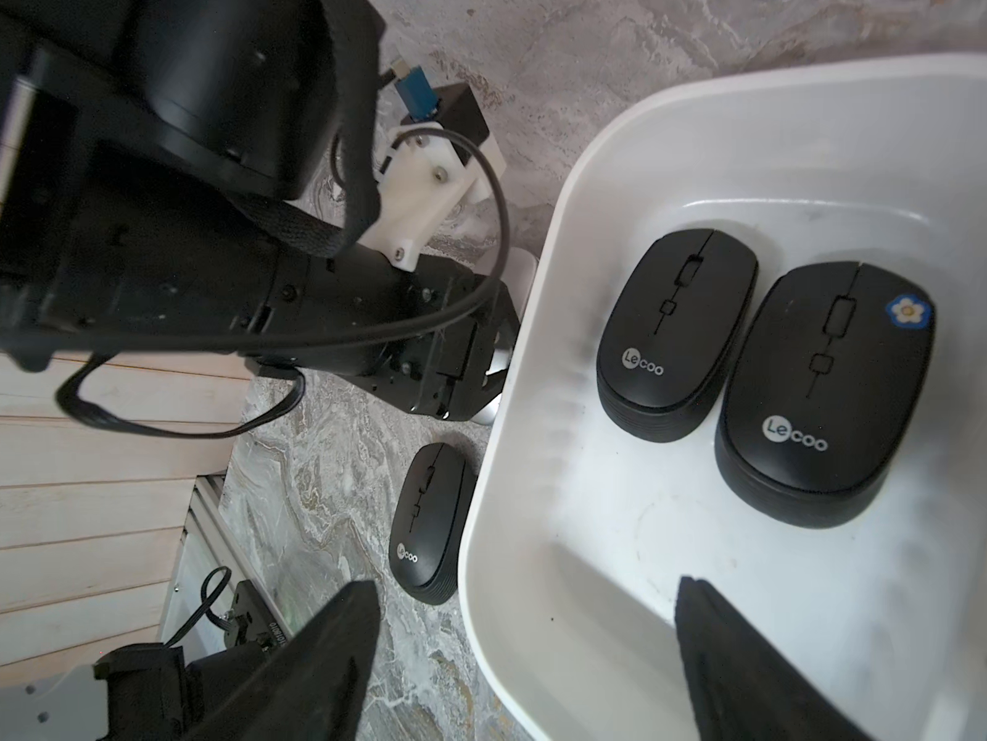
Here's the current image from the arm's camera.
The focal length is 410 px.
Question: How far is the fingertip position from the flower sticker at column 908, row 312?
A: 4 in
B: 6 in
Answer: B: 6 in

